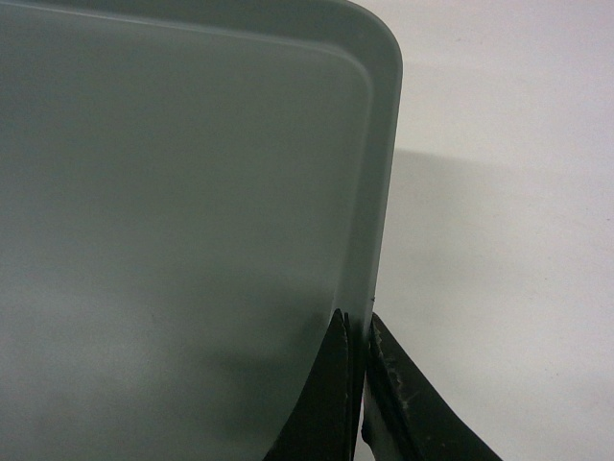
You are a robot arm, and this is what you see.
What's the range from the camera to the tray at [193, 193]? Round it.
approx. 13 cm
I'm trying to tell which is farther from the camera, the surface at [323, 26] or the surface at [535, 295].
the surface at [535, 295]
How far does the surface at [459, 35] lie from the point of view of this shot? Round it.
approx. 30 cm
What's the z-distance of the surface at [180, 396] from the camera? Round it.
approx. 10 cm
Relative to the surface at [500, 282], how far back does the surface at [524, 156] sit? Round it.
approx. 4 cm
What's the depth to the surface at [172, 354]? Round it.
approx. 11 cm
